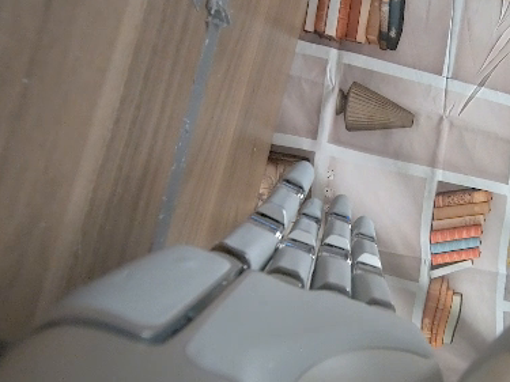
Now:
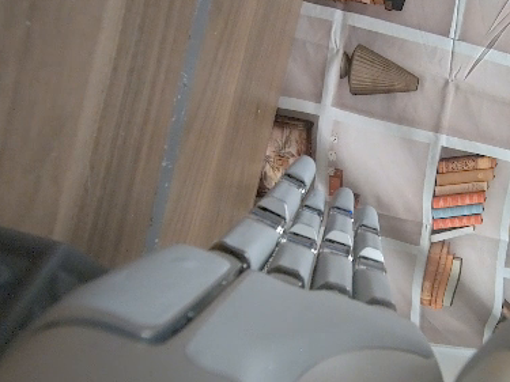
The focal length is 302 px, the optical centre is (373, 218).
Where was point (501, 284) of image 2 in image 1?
[501, 318]
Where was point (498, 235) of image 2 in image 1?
[496, 268]
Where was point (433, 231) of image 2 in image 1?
[432, 267]
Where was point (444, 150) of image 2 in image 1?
[440, 184]
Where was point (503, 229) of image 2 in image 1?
[501, 261]
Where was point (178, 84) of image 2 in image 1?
[180, 131]
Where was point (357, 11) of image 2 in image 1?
[352, 50]
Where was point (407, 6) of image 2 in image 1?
[401, 46]
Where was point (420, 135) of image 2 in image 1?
[417, 170]
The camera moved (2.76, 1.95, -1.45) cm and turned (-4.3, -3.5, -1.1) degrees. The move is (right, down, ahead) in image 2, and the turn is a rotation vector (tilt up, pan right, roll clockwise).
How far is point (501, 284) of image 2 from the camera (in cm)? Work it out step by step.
In image 1: (501, 318)
Lens distortion: small, but non-square pixels can throw off triangulation
Estimated depth ~ 57.1 cm
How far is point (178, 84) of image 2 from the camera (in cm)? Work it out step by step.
In image 1: (180, 131)
Lens distortion: small, but non-square pixels can throw off triangulation
Estimated depth ~ 23.6 cm
